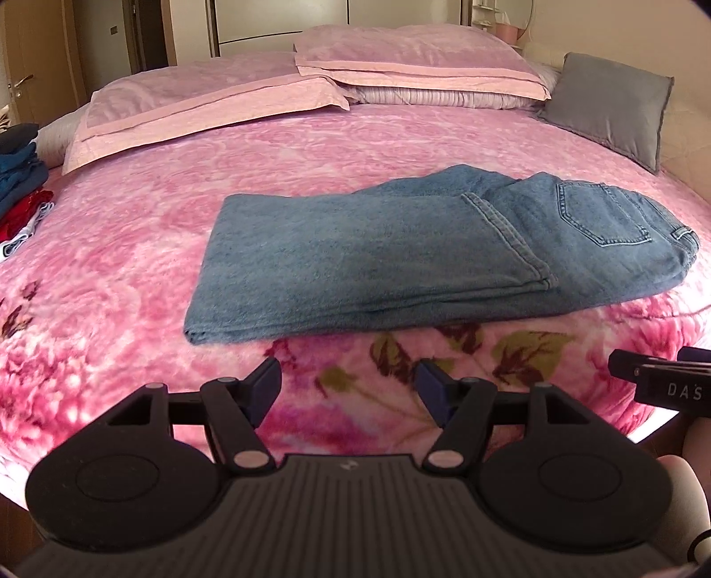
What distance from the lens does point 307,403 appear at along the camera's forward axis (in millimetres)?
202

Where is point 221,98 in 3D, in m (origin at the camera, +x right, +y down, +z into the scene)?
(-0.299, -0.439, 0.644)

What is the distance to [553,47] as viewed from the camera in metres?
1.046

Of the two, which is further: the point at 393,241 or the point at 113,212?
the point at 113,212

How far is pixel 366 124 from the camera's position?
0.683 m

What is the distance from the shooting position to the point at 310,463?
0.197ft

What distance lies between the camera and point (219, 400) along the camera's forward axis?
0.085 meters

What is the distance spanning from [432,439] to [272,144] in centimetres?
59.4

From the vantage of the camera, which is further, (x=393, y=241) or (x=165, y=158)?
(x=165, y=158)

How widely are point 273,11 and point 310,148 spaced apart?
182.7 cm

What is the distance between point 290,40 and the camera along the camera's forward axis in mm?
1700

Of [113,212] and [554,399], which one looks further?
[113,212]

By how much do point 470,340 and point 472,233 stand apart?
0.434 ft

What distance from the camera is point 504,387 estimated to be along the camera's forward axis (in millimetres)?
203

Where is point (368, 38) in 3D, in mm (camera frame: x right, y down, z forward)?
(52, -693, 736)

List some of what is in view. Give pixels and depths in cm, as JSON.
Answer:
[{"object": "bed", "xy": [133, 276], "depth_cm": 30.1}]

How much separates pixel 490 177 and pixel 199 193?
0.419 meters

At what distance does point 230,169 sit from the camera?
0.521 m
